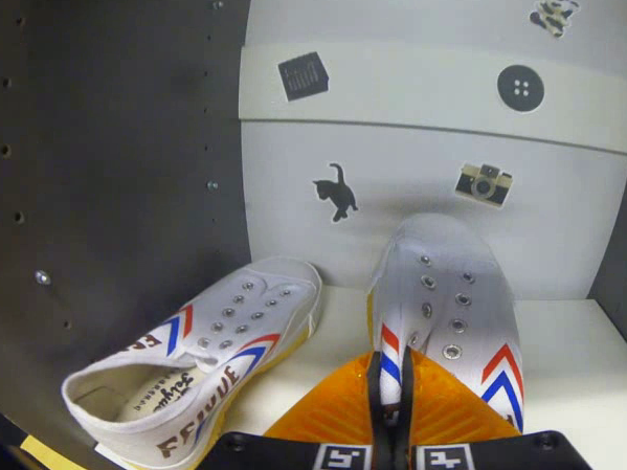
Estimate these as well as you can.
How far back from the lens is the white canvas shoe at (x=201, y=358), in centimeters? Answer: 16.3 cm
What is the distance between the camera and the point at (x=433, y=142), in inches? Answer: 9.6 in
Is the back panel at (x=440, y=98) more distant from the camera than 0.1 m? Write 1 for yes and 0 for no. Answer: 1
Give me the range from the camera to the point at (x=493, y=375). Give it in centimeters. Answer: 12.8 cm
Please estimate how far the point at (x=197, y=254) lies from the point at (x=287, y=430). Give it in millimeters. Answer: 182 mm
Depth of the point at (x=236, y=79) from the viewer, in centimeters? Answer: 25.9 cm
